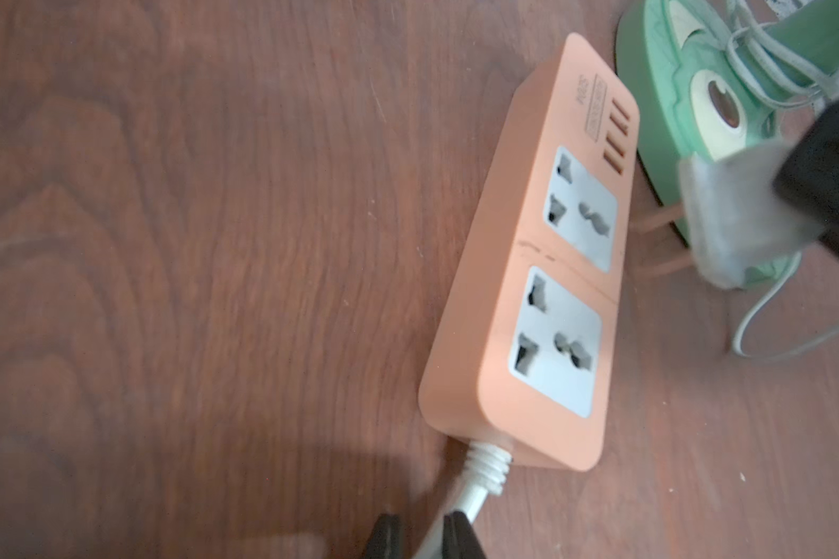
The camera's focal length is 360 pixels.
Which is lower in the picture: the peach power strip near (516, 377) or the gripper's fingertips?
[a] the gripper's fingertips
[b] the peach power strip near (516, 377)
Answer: [a]
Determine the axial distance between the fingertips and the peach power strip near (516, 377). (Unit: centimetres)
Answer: 1.3 centimetres.
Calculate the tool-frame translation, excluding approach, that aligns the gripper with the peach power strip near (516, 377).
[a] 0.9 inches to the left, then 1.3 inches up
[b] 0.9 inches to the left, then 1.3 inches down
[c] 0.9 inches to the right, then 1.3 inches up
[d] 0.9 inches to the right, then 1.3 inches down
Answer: [c]
